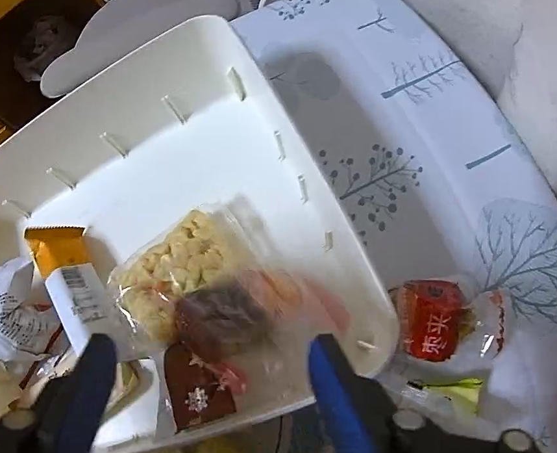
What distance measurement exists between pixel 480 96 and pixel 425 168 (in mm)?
85

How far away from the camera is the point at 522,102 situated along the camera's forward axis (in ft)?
0.796

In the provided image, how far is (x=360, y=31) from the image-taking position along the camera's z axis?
321 mm

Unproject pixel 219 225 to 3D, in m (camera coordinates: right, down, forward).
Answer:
(-0.040, 0.000, 0.263)

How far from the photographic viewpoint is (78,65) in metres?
0.360

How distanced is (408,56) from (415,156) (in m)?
0.097

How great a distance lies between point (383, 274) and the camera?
10.00 inches

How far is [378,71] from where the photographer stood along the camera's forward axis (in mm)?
304

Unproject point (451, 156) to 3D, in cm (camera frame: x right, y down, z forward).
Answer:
(12.8, -5.0, 26.9)

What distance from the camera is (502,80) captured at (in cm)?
27.2

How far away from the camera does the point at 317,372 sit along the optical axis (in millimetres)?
110

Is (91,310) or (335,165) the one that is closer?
(91,310)

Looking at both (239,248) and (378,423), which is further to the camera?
(239,248)

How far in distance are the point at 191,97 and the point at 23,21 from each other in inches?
55.52

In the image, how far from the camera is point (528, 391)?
0.208 metres

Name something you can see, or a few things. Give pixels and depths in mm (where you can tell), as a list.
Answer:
- white bin (146, 64): 258 mm
- orange-and-white bar (74, 291): 257 mm
- red-wrapped snack (438, 320): 206 mm
- clear-wrapped noodle cake (185, 258)
- dark red-trimmed snack (224, 317): 241 mm

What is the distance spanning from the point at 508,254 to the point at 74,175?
354 millimetres

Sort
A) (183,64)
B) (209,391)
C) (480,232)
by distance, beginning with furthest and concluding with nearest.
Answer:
(183,64) > (480,232) > (209,391)
